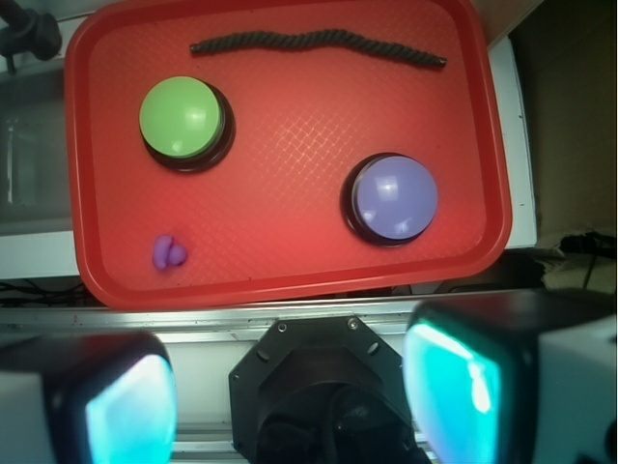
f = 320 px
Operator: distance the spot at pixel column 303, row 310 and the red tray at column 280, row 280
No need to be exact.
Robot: 0.03 metres
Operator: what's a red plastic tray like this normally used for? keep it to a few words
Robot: carrying food or small items
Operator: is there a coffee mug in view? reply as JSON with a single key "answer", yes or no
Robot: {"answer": "no"}
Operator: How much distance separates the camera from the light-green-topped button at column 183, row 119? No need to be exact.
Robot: 0.26 metres
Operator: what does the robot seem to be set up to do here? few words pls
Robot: press buttons or handle small objects
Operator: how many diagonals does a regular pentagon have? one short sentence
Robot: A regular pentagon has five diagonals.
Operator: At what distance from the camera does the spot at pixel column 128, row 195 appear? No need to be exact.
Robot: 0.29 metres
